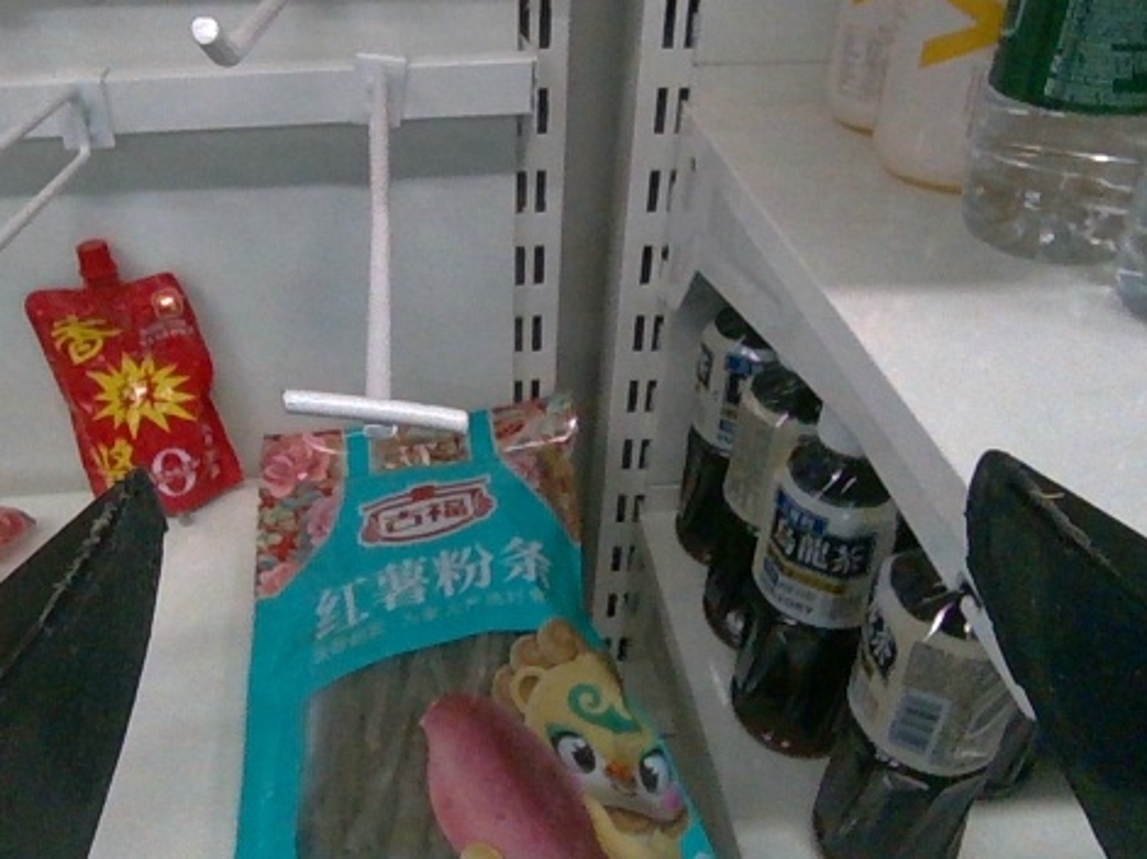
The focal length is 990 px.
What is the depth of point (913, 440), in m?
0.294
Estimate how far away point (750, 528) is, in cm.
53.2
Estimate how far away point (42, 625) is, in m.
0.075
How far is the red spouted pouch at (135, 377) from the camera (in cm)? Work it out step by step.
Physical span ≈ 8.7 cm
Edges: (68, 402), (209, 350)
Apparent span = √((209 − 68)² + (402 − 350)²) = 150 px
Distance = focal length × physical span ÷ apparent span = 990 × 8.7 ÷ 150 = 57.4 cm
